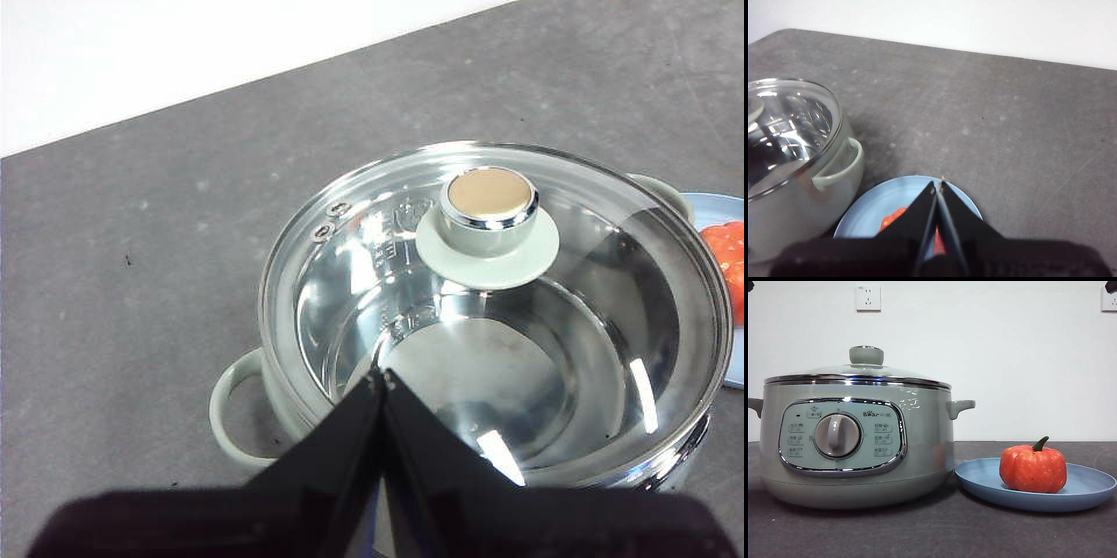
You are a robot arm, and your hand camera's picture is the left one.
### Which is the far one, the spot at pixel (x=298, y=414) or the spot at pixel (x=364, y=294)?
spot at pixel (x=364, y=294)

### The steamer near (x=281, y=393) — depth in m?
0.259

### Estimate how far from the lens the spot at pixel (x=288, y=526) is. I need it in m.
0.052

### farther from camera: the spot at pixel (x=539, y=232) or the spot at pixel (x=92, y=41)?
spot at pixel (x=92, y=41)

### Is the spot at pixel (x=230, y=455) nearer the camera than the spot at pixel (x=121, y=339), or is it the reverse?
spot at pixel (x=230, y=455)

